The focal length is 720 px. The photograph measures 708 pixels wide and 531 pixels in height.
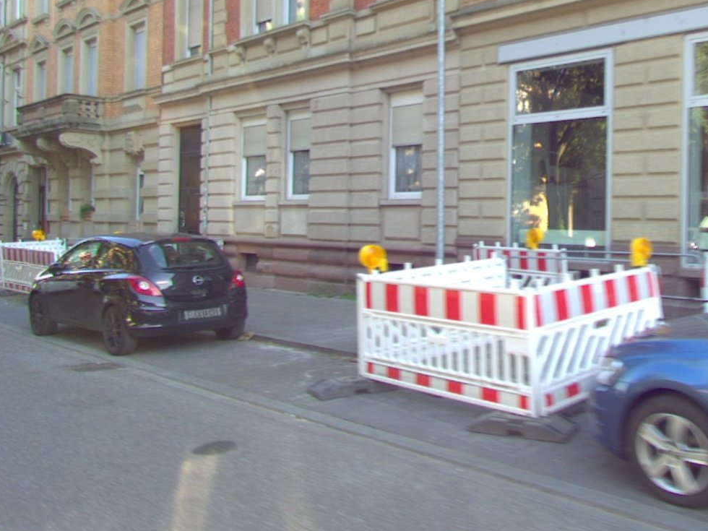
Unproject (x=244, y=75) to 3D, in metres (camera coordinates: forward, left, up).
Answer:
(16.37, 2.39, 4.13)

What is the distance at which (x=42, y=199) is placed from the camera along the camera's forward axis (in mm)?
28907

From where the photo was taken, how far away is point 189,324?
951cm

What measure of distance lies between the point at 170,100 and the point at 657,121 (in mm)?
13619

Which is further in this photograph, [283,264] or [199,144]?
[199,144]

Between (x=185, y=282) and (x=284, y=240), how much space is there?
21.2 feet

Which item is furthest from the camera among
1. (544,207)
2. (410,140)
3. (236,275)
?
(410,140)

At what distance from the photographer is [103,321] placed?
9731 mm

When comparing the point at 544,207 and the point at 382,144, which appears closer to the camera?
the point at 544,207

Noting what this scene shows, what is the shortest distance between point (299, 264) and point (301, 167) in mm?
2151

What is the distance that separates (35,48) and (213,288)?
71.1 feet

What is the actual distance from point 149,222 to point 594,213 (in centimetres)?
1246

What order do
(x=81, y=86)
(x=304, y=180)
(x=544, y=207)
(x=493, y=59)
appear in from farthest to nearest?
(x=81, y=86), (x=304, y=180), (x=544, y=207), (x=493, y=59)

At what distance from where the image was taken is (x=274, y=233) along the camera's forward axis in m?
15.9

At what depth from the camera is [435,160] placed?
40.1ft

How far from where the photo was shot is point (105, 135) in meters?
22.6

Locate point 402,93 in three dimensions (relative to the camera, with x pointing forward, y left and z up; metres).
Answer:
(13.12, -0.89, 3.07)

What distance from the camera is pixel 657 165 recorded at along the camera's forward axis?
9020 millimetres

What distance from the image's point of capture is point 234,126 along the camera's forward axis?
17265mm

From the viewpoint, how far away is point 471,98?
1153 centimetres

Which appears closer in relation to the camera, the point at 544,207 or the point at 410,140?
the point at 544,207

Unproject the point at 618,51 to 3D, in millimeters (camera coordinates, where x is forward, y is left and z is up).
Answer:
(9395, -3649, 2873)

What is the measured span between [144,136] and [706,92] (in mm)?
16472
